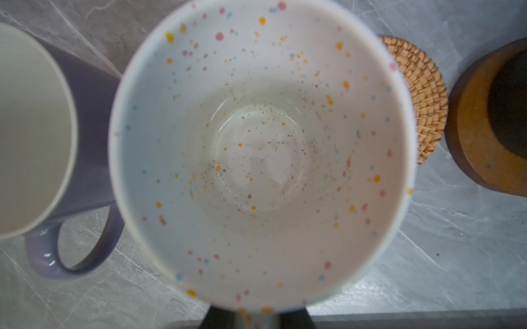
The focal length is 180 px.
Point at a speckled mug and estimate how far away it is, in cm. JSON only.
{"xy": [264, 146], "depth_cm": 14.2}
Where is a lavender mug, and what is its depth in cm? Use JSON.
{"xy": [77, 191], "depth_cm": 8.3}
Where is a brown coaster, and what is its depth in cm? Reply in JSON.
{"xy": [423, 78], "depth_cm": 14.5}
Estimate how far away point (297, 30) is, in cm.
6.0
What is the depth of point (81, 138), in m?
0.077
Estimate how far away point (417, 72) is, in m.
0.146
